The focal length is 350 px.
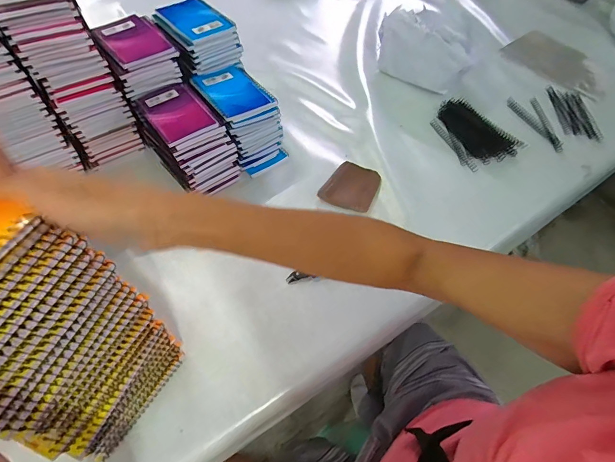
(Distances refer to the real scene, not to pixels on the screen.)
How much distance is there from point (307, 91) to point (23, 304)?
68.4 centimetres

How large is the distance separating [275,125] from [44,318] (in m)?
0.473

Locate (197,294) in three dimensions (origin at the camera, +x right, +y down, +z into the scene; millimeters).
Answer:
(-156, 92, 529)

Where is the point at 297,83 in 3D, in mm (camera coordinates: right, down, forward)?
(-20, -343, 829)

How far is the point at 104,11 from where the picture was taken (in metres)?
1.053

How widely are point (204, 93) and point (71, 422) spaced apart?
19.13 inches

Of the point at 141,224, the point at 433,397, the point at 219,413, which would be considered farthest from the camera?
the point at 433,397

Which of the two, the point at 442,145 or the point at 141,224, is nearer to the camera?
the point at 141,224

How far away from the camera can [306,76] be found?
0.839m

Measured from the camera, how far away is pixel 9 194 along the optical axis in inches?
8.88

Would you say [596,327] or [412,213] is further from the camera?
[412,213]

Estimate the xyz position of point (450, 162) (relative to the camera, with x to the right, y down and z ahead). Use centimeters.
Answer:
(27.4, -13.1, 65.5)

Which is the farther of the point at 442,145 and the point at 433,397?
the point at 442,145

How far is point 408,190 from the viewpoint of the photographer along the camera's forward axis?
24.98 inches

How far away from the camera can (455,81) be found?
739 mm

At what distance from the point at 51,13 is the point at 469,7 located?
100.5cm

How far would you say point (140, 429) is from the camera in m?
0.438

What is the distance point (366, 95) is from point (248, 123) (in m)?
0.319

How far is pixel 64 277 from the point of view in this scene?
286 millimetres

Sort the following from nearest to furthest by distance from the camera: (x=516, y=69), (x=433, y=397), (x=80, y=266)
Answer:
(x=80, y=266) < (x=433, y=397) < (x=516, y=69)

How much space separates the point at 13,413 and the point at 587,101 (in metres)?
1.072

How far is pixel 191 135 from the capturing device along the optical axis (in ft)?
1.862

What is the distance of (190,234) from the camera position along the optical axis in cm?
27.7
